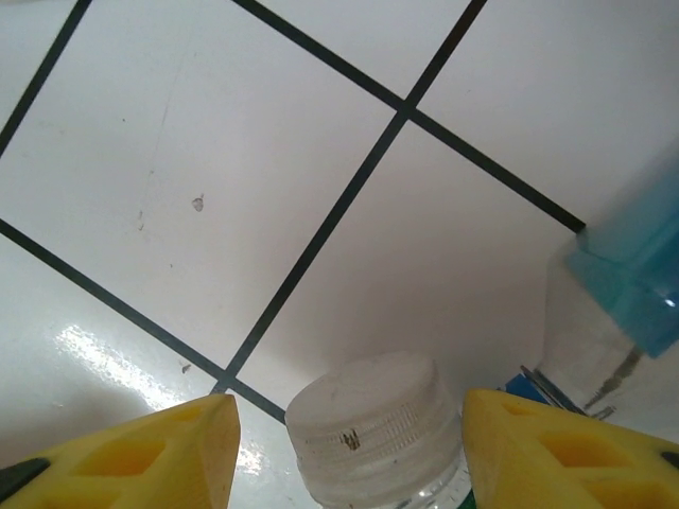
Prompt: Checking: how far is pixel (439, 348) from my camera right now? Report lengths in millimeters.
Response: 129 millimeters

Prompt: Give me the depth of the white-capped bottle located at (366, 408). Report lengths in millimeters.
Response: 88 millimeters

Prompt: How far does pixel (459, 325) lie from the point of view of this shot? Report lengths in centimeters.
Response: 12.8 centimeters

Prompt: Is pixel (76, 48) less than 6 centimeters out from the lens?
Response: No

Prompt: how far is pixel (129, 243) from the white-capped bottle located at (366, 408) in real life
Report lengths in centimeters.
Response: 9.1 centimeters

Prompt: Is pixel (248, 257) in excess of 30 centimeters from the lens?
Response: No

